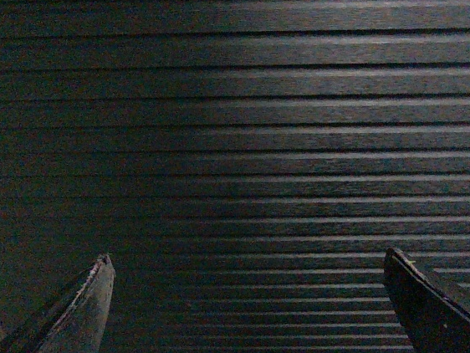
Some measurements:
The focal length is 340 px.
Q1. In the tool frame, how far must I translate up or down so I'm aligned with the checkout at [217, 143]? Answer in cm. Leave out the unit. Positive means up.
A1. -4.2

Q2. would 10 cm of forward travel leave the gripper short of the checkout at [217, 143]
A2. Yes.

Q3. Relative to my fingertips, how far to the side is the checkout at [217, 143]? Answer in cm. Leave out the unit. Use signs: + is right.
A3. -0.6

